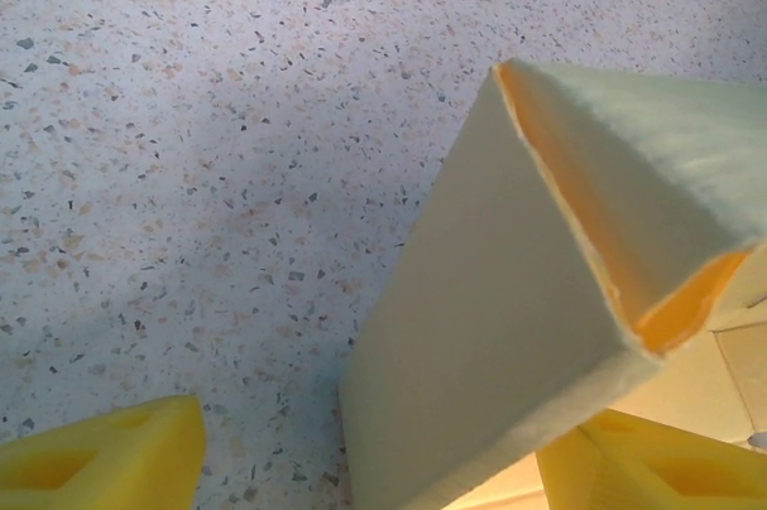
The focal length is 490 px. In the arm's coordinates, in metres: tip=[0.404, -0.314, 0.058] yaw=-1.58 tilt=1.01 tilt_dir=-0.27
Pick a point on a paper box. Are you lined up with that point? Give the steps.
Paper box: at (501, 321)
Going straight down, the gripper lands at: (369, 423)
Gap right in the image ≈ 0.001 m
Gap up in the image ≈ 0.008 m
Image right, in the arm's axes = (cos(yaw), sin(yaw)) = (cos(-1.58), sin(-1.58)) = (-0.009, -1.000)
Image up, in the arm's axes = (-sin(yaw), cos(yaw)) = (1.000, -0.009)
Move = gap right × image right + gap up × image up = 0.001 × (-0.009, -1.000) + 0.008 × (1.000, -0.009) = (0.008, -0.001) m
Target = tip + move = (0.404, -0.314) + (0.008, -0.001) = (0.412, -0.315) m
Distance to move = √(0.008² + (-0.001)²) = 0.008 m
Lined up (within 0.02 m)? 0.008 < 0.02, so yes
